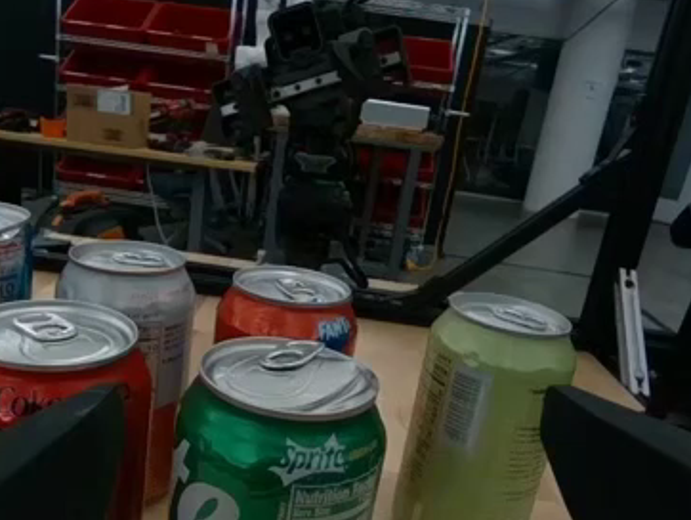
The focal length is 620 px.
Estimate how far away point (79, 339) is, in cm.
19.4
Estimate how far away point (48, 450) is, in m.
0.078
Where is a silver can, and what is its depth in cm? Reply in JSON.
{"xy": [125, 276], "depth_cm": 27.4}
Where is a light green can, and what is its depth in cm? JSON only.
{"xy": [499, 352], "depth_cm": 27.4}
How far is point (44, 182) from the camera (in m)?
3.418
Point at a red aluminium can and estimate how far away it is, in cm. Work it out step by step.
Location: (283, 303)
Edges: (222, 301), (353, 314)
Size in pixels = sqrt((353 - 222)**2 + (314 - 301)**2) = 132 px
Physical size ~ 5.9 cm
Distance from the camera = focal length * physical size / size in pixels = 620 * 5.9 / 132 = 27.7 cm
